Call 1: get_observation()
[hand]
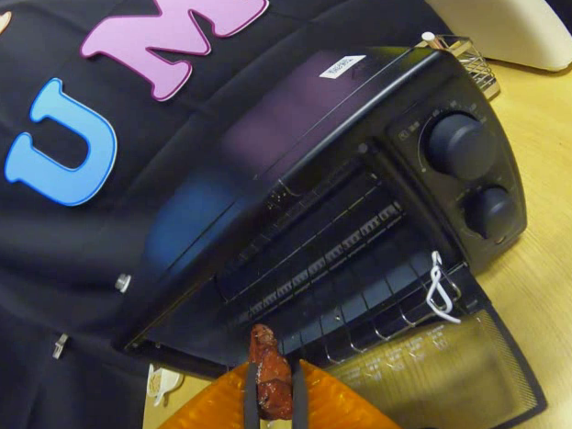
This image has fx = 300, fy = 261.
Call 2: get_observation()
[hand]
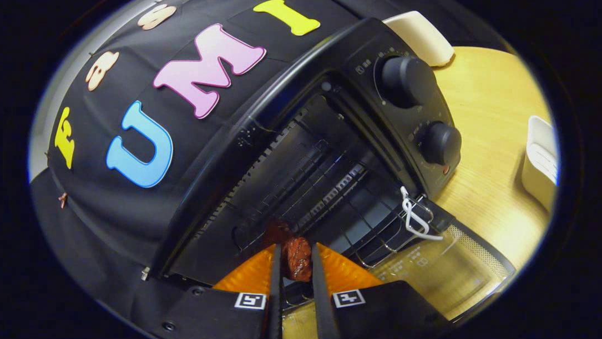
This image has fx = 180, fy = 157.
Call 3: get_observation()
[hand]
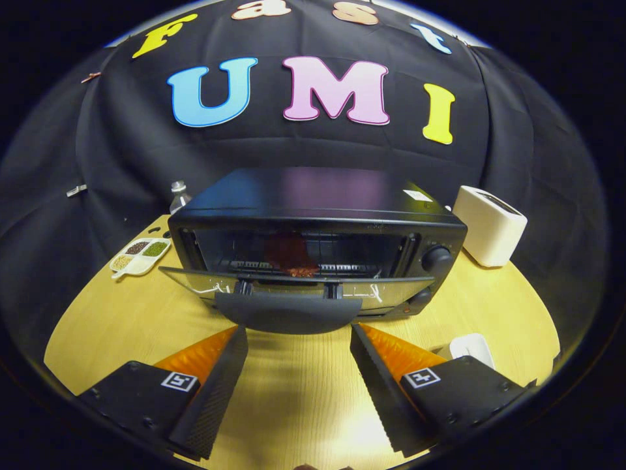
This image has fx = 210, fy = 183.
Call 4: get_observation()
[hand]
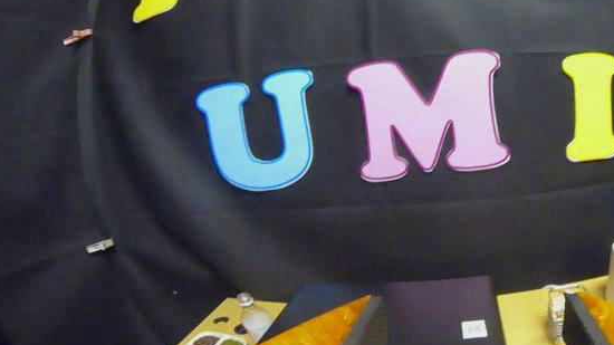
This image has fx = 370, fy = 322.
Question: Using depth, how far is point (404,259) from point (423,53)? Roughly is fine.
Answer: 0.58 metres

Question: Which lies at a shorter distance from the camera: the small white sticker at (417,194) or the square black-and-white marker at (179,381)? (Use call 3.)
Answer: the square black-and-white marker

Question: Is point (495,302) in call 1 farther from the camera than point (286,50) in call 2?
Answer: nope

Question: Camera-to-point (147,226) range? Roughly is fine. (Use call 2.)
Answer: 0.51 metres

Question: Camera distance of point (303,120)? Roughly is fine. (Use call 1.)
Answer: 0.16 metres

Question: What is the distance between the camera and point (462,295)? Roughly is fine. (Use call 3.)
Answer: 0.33 metres

